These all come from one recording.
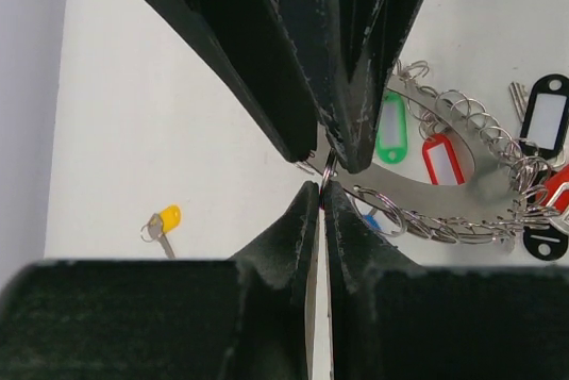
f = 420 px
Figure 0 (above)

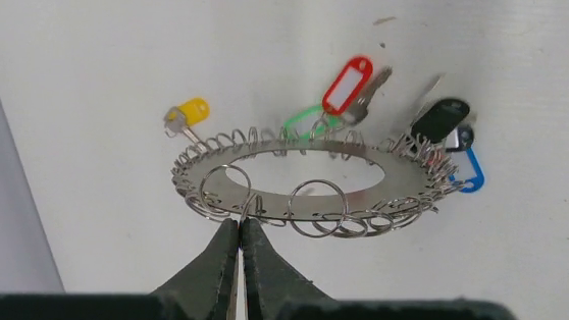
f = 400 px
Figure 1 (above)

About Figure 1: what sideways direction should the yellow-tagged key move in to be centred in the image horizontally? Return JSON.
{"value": "right"}

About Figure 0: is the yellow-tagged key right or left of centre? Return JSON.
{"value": "left"}

